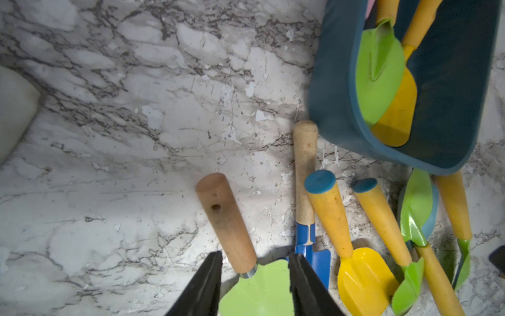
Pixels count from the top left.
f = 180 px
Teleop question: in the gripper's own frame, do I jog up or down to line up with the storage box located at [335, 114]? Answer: up
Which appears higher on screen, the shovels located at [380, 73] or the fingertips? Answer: the shovels located at [380, 73]
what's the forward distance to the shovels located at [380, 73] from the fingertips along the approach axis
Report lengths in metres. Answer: 0.126 metres
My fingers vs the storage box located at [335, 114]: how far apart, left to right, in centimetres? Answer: right by 6.3 centimetres
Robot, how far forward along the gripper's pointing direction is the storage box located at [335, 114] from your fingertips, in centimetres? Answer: 7.6 centimetres
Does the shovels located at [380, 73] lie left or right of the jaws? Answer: right
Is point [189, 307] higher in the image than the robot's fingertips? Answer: no
